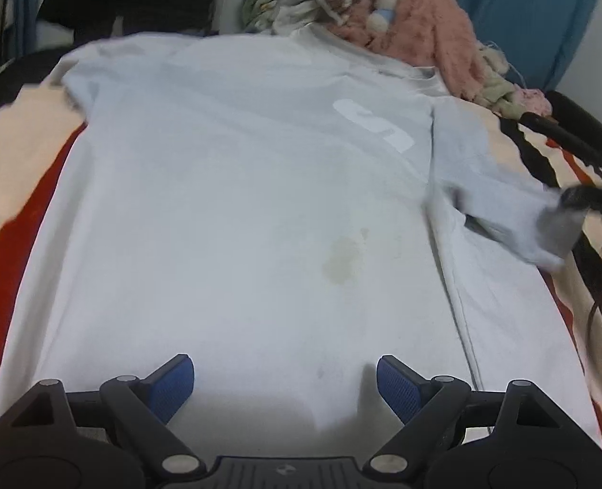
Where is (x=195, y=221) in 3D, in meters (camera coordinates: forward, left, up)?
(0.224, 0.068, 0.016)

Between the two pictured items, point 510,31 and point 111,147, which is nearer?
point 111,147

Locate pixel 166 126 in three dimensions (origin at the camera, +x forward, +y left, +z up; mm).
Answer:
(283, 115, 104)

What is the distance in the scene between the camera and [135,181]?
23.6cm

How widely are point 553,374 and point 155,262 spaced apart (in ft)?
0.972

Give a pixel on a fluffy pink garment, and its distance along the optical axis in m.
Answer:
(417, 25), 0.926 m

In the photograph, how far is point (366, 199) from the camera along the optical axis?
0.879ft

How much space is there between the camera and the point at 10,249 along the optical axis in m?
0.174

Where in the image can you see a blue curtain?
(531, 6)

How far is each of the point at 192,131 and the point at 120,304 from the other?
0.559 ft

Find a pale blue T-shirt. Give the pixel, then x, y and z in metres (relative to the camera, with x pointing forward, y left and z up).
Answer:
[236,206], at (0.239, 0.044, 0.026)

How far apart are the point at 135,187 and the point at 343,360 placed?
0.181 metres

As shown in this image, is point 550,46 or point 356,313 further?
point 550,46

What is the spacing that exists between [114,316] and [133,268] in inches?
1.32

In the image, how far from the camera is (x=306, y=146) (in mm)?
296

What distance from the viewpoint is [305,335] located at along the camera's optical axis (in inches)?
7.23

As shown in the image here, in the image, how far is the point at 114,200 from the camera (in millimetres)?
221

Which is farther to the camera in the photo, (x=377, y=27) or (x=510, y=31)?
(x=510, y=31)

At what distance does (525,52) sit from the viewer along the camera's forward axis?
1.360 metres

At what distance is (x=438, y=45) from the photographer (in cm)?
96.5
